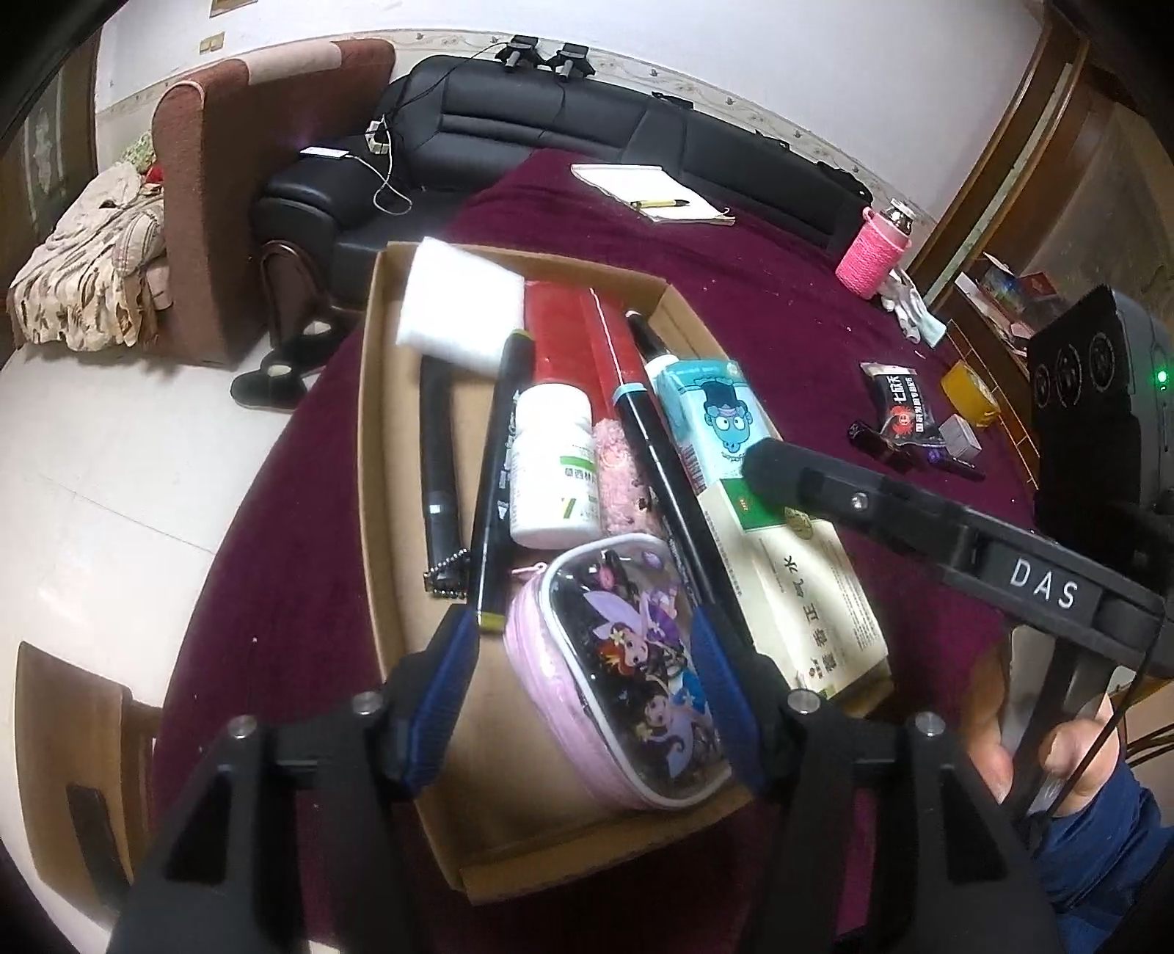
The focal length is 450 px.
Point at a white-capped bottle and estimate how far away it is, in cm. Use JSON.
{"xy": [552, 455], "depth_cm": 15.8}
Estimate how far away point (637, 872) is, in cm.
13.0
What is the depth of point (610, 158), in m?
1.161
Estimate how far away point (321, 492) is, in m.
0.176
